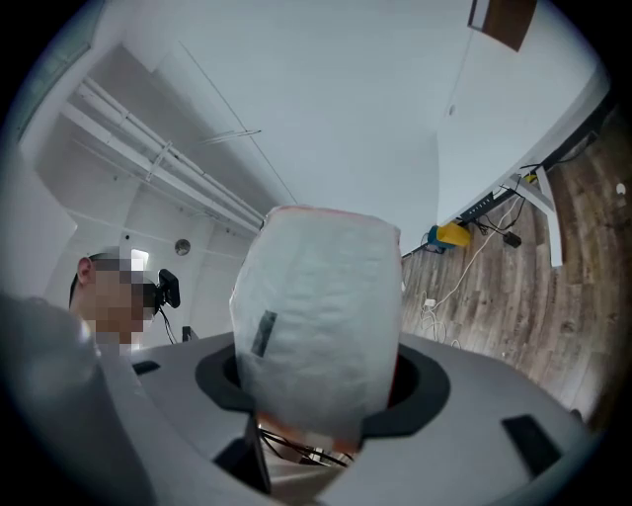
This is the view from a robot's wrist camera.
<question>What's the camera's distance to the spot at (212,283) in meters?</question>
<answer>Measured from the camera, the spot at (212,283) is 2.89m away.</answer>
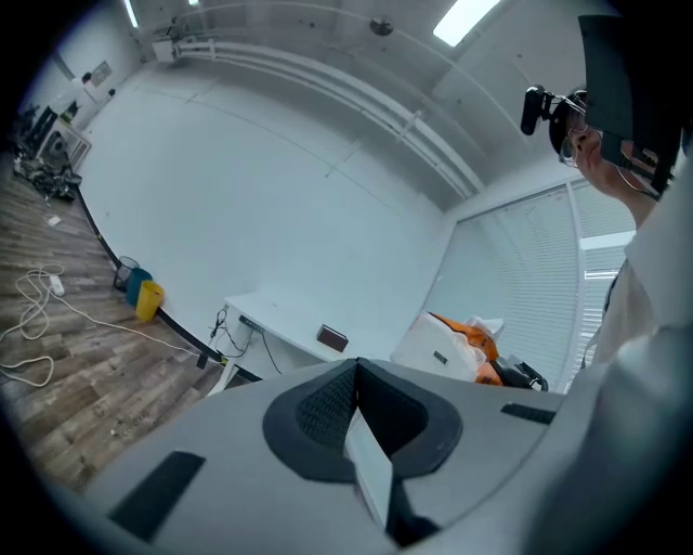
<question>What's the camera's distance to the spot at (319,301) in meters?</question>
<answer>Measured from the camera, the spot at (319,301) is 1.57m away.</answer>
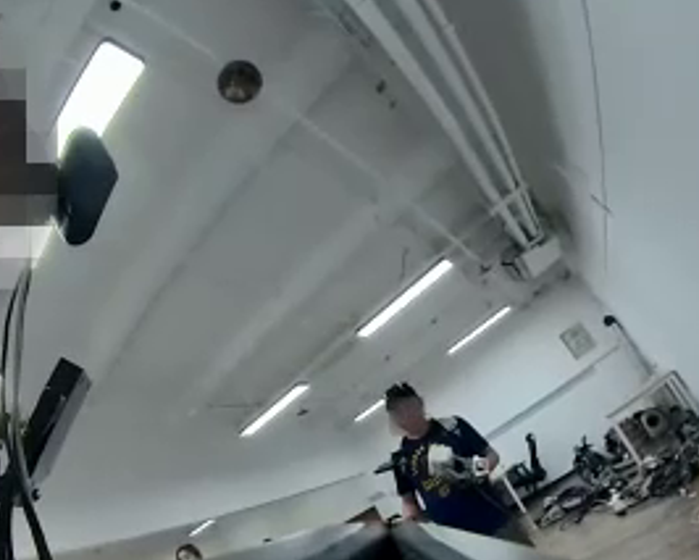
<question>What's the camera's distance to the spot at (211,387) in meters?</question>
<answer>Measured from the camera, the spot at (211,387) is 5.05m away.</answer>
